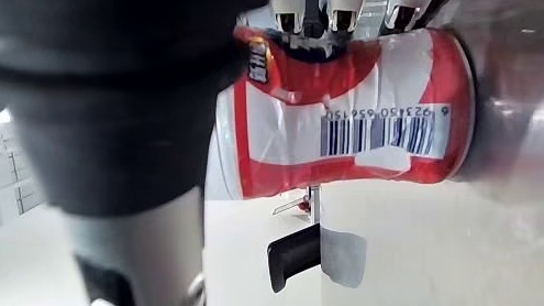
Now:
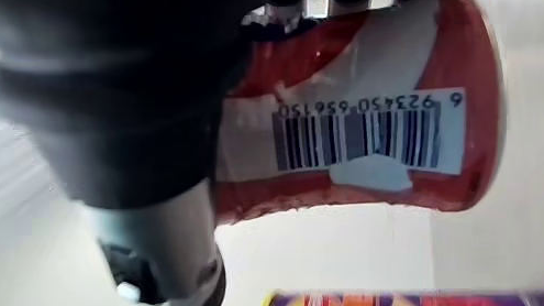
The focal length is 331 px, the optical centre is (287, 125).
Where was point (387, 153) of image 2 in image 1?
moved
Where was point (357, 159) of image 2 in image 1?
moved
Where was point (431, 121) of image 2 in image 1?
moved
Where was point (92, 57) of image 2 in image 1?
on the gripper
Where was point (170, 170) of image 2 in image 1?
on the gripper
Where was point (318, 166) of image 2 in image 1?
moved
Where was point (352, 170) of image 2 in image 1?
moved
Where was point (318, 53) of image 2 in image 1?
moved
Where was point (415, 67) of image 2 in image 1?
moved
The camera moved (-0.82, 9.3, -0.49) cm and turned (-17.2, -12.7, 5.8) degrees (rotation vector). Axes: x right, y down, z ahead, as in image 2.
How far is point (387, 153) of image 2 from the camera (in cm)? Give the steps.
Same point in image 1: it moved, so can't triangulate
Depth ≈ 9.5 cm
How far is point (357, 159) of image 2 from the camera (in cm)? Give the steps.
Same point in image 1: it moved, so can't triangulate
Depth ≈ 9.6 cm
